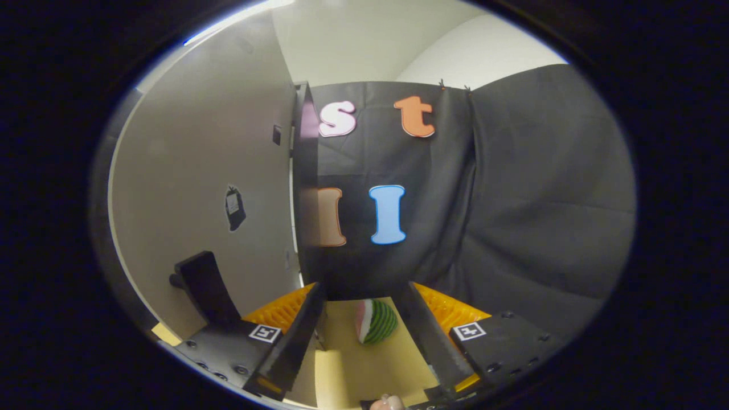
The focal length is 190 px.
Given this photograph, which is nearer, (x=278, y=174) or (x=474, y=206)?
(x=278, y=174)

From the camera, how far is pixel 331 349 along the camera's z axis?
0.493 metres

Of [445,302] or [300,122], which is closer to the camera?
[445,302]

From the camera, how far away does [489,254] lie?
2.264 feet

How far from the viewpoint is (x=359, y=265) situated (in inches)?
37.43

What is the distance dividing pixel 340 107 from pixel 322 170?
1.285ft

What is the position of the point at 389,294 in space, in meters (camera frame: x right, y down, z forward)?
(0.118, 0.546, 0.981)

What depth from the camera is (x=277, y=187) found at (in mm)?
312

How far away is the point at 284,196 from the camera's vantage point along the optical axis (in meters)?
0.352

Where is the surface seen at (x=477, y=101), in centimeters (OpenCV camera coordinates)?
(55.6, -65.4, 67.2)

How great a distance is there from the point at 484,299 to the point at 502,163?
70.8 centimetres

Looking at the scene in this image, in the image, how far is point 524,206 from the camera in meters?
0.513

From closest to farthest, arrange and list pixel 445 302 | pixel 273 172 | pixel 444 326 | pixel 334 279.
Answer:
pixel 444 326 < pixel 445 302 < pixel 273 172 < pixel 334 279

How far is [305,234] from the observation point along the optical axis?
16.66 inches

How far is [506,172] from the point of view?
59.7 centimetres

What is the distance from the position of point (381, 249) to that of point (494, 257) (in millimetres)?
551

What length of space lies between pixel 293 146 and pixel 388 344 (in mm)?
802

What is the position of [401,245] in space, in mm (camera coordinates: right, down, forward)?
(163, 190, 921)

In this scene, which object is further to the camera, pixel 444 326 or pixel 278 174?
pixel 278 174

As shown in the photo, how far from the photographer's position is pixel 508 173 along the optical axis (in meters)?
0.584

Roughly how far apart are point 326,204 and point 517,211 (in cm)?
84.4

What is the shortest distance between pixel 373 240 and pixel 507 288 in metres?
0.690

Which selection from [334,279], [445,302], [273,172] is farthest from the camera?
[334,279]
